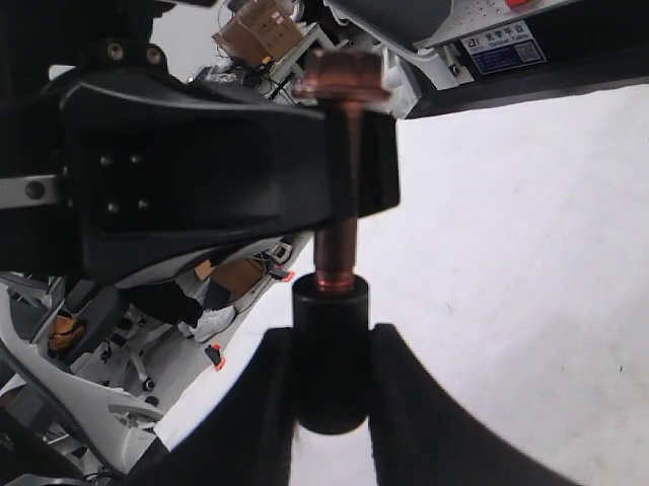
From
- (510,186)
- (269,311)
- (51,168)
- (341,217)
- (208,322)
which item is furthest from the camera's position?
(208,322)

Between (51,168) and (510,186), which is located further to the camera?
(510,186)

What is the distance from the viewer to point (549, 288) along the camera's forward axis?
0.374 metres

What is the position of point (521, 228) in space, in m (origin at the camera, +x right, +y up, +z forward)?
(0.168, -0.006, 0.433)

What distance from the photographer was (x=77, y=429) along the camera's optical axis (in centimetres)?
77.7

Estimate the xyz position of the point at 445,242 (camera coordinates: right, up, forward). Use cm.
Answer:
(11.6, -2.1, 48.9)

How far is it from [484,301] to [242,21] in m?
1.879

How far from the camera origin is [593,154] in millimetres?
434

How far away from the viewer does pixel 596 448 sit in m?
0.285

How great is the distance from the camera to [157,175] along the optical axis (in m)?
0.124

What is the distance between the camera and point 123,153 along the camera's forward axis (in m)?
0.124

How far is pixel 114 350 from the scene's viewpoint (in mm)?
2159

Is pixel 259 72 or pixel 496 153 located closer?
pixel 496 153

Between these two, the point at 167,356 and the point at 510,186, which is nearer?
the point at 510,186

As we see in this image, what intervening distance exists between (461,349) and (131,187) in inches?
12.87

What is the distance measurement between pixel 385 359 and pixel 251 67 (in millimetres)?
2157

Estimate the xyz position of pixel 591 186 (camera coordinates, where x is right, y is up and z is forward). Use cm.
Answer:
(21.5, 2.8, 40.9)

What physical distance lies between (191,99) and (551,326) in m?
0.318

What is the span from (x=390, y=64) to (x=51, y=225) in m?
1.329

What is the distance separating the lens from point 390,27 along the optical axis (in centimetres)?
123.1

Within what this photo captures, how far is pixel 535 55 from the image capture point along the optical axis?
0.660 metres

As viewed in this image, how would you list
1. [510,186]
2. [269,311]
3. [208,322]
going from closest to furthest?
[510,186]
[269,311]
[208,322]

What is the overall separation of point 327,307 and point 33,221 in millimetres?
99
